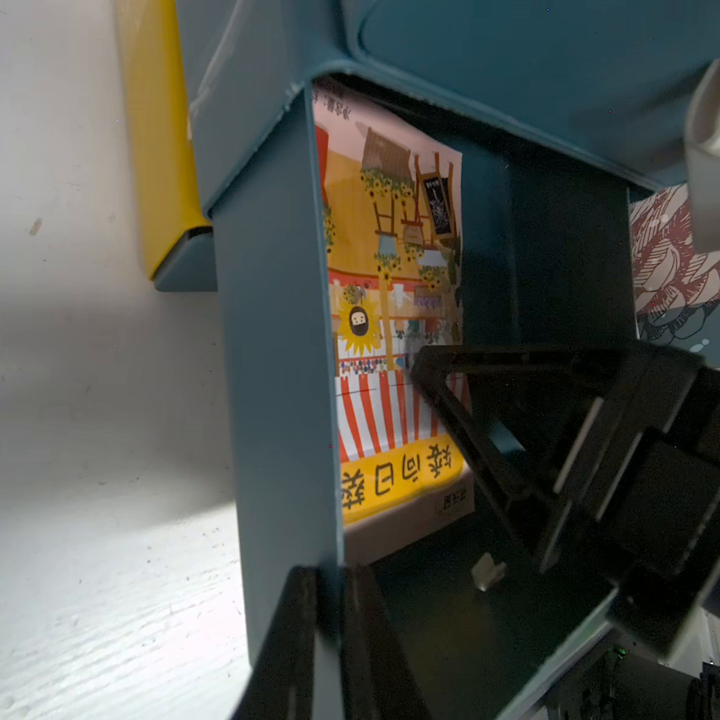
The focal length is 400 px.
<question>I'm teleoperating. How do I nudge the gripper in its own frame to get to the cream-orange striped seed bag located at 392,312? A rough figure will do.</question>
<answer>Right: 1 inch, then up: 1 inch, then forward: 3 inches</answer>
